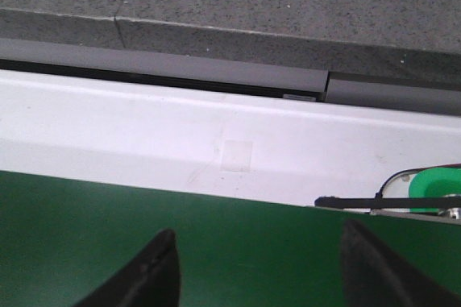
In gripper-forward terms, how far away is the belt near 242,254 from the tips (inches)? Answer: Roughly 5.4in.
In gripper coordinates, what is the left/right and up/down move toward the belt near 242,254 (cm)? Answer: Left 1.3cm and down 9.8cm.
